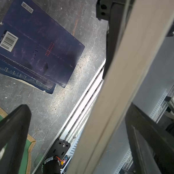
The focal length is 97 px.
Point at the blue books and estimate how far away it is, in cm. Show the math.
Pixel: (35, 49)
Edge pixels: (19, 79), (51, 17)
Span in pixels = sqrt((51 - 19)**2 + (79 - 17)**2) = 70 px
True span ~ 21.9 cm
Depth = focal length * true span / span in pixels = 97 * 21.9 / 70 = 30.3 cm
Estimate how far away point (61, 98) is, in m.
0.34
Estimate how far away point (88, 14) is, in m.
0.38
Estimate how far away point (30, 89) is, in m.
0.31
